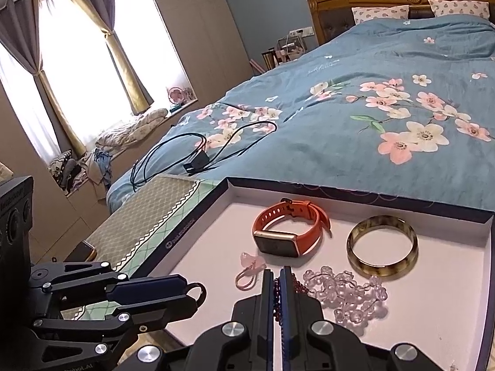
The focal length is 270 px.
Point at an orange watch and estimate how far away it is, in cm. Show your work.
Position in the image: (285, 244)
Endpoints: (258, 249), (320, 208)
Size in the image = sqrt((320 - 258)^2 + (249 - 208)^2) = 74 px
Actual size: about 6.9 cm
Distance = focal length * actual size / size in the image = 270 * 6.9 / 74 = 25.2 cm
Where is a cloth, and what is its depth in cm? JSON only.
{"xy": [487, 128], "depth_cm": 42.9}
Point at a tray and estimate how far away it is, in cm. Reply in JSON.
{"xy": [441, 308], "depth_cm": 15.7}
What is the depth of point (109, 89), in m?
1.956
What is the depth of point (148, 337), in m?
0.217
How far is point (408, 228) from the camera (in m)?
0.212
